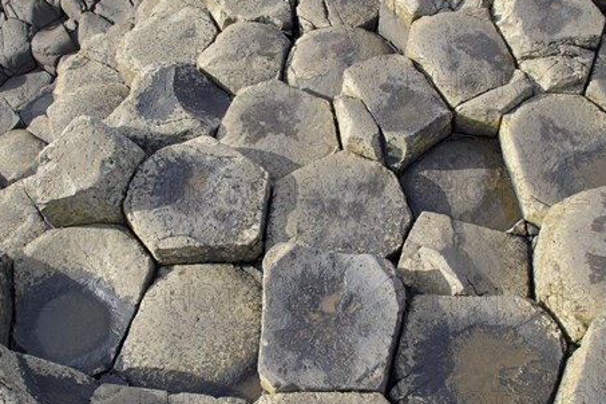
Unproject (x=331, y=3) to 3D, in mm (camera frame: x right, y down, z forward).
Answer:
(165, -1179, 4041)

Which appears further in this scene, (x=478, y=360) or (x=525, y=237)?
(x=525, y=237)

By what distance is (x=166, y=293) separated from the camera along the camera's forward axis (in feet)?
9.26

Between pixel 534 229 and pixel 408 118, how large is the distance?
78cm

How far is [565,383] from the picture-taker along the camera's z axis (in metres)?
2.41

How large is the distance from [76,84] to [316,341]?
3.26 metres

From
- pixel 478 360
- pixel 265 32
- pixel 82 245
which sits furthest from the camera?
pixel 265 32

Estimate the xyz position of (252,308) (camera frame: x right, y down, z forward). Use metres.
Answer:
(-0.22, 0.45, 2.83)

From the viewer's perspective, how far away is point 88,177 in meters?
2.89

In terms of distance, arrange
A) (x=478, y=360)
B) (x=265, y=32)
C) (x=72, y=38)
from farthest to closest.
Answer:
(x=72, y=38) > (x=265, y=32) > (x=478, y=360)

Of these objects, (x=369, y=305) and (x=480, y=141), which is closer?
(x=369, y=305)

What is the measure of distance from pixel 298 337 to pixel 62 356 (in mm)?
1027

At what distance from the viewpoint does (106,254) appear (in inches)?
117

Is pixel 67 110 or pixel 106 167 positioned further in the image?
pixel 67 110

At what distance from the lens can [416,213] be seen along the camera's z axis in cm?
323

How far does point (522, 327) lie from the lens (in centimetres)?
263

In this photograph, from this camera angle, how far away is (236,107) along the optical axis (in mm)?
3497

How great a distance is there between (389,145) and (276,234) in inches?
28.1

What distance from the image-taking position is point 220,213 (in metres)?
2.92

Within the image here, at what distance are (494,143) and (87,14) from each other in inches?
154

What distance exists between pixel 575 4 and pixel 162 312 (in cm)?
265

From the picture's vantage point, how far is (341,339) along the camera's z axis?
248 centimetres

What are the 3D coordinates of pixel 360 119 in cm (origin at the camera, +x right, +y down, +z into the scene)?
(27, -39, 322)
